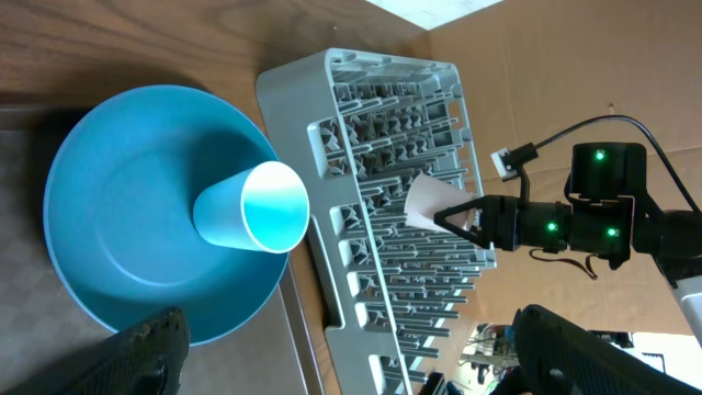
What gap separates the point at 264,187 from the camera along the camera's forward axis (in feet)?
1.057

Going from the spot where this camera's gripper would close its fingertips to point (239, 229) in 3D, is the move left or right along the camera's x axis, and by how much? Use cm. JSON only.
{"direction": "left", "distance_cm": 8.6}

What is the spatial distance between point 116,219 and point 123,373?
9.68 inches

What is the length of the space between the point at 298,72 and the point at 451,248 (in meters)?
0.542

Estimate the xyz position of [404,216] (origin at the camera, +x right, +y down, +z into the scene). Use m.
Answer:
(0.071, 0.026, 0.496)

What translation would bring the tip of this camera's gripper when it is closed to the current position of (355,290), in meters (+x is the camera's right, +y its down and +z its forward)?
(0.004, 0.076, 0.329)

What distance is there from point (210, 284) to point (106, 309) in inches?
3.70

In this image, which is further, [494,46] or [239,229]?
[494,46]

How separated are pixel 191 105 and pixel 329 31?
329mm

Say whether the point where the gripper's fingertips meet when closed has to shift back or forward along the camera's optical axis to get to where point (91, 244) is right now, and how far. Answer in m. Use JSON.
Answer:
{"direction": "forward", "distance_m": 0.158}

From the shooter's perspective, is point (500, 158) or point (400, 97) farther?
point (400, 97)

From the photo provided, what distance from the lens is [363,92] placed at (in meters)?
0.592

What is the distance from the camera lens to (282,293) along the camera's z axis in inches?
15.81

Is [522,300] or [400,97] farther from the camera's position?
[522,300]

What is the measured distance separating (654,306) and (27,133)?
1.081 metres

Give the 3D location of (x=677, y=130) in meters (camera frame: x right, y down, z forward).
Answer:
(0.651, -0.137, 0.707)

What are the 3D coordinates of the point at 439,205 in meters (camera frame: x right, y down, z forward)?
(0.116, 0.010, 0.479)

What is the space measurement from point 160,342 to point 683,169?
3.140 feet

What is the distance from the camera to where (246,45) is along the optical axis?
16.15 inches

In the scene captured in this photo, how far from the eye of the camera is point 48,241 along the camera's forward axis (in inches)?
7.84

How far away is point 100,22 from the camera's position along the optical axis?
0.284 metres

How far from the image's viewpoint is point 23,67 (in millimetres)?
242

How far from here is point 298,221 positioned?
0.323 m

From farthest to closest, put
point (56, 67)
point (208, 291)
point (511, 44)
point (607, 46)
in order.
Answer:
1. point (511, 44)
2. point (607, 46)
3. point (208, 291)
4. point (56, 67)

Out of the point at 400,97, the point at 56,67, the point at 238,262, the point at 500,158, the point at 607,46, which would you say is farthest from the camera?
the point at 607,46

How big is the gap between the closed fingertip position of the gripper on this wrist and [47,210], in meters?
0.206

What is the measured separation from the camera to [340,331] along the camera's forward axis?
44.6 centimetres
